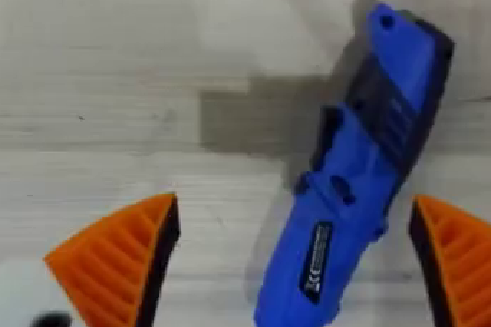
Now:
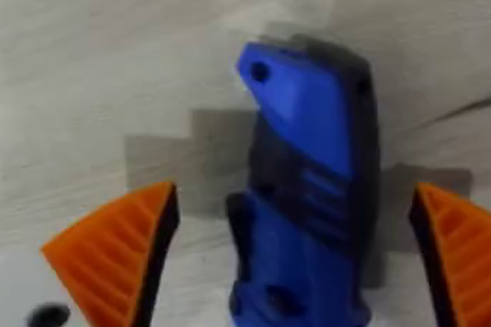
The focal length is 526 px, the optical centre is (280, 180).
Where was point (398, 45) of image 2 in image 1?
[471, 39]
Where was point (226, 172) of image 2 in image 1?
[316, 96]
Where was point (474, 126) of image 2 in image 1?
out of view
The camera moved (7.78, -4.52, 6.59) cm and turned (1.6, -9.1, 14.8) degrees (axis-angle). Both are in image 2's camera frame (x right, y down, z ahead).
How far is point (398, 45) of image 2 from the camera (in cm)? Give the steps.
Same point in image 1: (471, 39)
Lens distortion: small
Without the rotation = (471, 39) rotated by (-1.6, 9.1, -14.8) degrees = (524, -12)
Disparity in x = 524 − 398 = 126 px
Pixels from centre = 524 − 280 = 244 px
Depth = (focal length × move right − pixels from centre × move ahead) / disparity = (526 × 7.78 − 244 × 6.59) / 126 = (4092.28 − 1607.96) / 126 = 2484.32 / 126 = 19.7 cm
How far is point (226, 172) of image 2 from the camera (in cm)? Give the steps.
Same point in image 1: (316, 96)
Lens distortion: small
Without the rotation = (316, 96) rotated by (-1.6, 9.1, -14.8) degrees = (379, 92)
Disparity in x = 379 − 226 = 153 px
Pixels from centre = 379 − 280 = 99 px
Depth = (focal length × move right − pixels from centre × move ahead) / disparity = (526 × 7.78 − 99 × 6.59) / 153 = (4092.28 − 652.41) / 153 = 3439.87 / 153 = 22.5 cm
